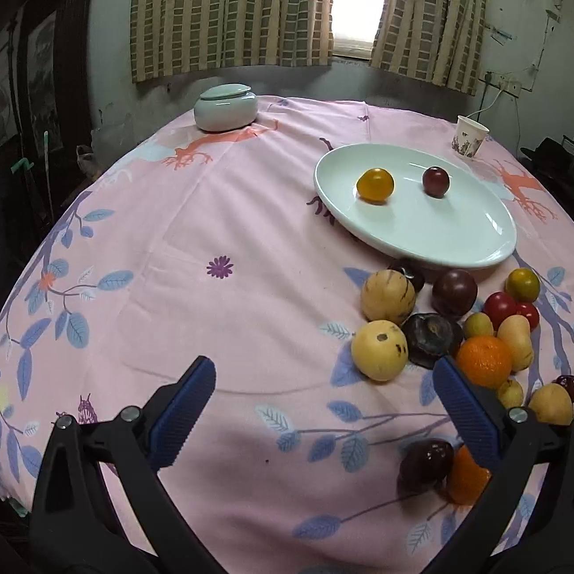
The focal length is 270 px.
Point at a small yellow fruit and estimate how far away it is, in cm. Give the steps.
Location: (378, 347)
Edges: (359, 329), (401, 371)
Size in the image = √((401 - 359)² + (371 - 329)²) = 59 px
Real size ≈ 3.8 cm
Depth = focal length × real size / size in the image = 270 × 3.8 / 59 = 17.4 cm
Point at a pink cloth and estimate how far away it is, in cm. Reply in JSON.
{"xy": [204, 243], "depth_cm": 24.7}
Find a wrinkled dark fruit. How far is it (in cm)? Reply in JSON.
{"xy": [432, 335], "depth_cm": 17.8}
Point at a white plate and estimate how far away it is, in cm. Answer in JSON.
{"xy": [466, 228], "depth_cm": 29.7}
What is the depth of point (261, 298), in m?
0.213
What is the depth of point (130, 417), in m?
0.061
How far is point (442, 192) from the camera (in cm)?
32.5
